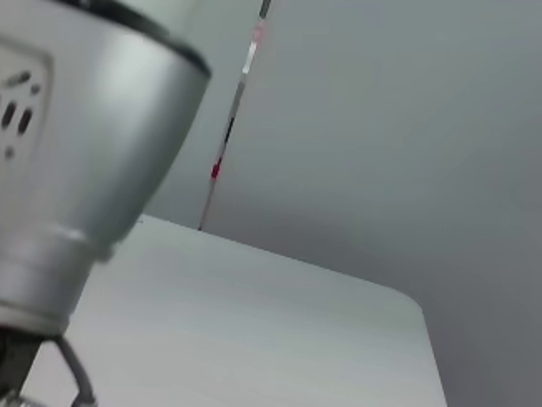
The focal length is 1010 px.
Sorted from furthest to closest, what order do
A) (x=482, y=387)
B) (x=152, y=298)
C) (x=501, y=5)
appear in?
(x=482, y=387) > (x=501, y=5) > (x=152, y=298)

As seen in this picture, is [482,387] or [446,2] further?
[482,387]

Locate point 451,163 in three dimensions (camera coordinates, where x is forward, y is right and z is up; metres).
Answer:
(0.851, 0.151, 0.034)

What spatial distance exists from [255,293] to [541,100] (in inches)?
11.36

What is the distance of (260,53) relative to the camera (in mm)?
836

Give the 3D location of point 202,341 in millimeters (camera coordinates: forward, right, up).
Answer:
(652, -44, -88)

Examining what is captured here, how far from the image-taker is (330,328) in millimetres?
729

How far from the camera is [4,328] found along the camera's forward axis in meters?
0.274

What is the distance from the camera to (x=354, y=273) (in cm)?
88.9

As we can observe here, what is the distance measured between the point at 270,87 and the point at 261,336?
0.808 ft

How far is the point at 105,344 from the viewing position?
612 mm

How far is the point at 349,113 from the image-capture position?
0.845m

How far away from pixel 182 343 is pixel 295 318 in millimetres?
111

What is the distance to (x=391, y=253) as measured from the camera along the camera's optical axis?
88.1 cm

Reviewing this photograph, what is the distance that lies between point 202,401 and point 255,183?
315mm

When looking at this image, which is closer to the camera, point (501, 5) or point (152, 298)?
point (152, 298)

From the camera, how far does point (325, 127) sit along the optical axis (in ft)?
2.792

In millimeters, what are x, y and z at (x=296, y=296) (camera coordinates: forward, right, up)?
(759, 19, -69)

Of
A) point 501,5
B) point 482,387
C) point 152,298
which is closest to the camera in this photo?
point 152,298

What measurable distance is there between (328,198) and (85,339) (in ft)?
1.042

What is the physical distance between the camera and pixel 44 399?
0.538 meters

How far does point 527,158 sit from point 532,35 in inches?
4.05

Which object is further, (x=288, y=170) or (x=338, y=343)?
(x=288, y=170)
